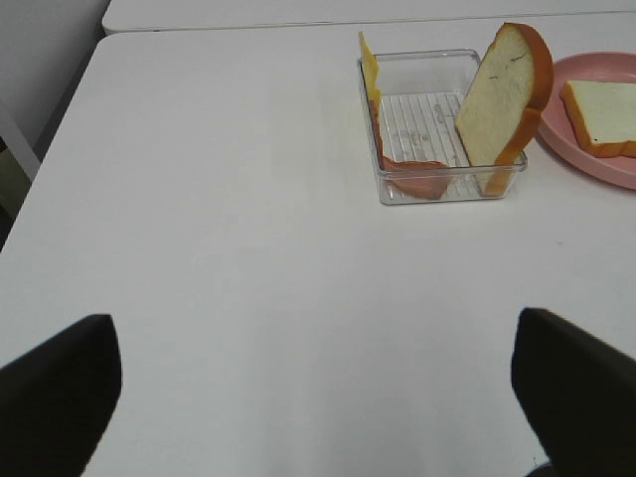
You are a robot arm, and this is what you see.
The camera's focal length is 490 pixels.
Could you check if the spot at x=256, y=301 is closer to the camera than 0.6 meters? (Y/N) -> Y
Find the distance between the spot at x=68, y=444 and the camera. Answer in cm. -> 9.7 centimeters
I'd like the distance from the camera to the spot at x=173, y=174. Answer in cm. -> 50.8 centimeters
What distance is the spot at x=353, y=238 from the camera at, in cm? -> 45.1 centimeters
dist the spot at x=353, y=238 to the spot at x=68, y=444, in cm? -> 36.4 centimeters
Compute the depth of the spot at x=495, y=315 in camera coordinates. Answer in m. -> 0.397 meters
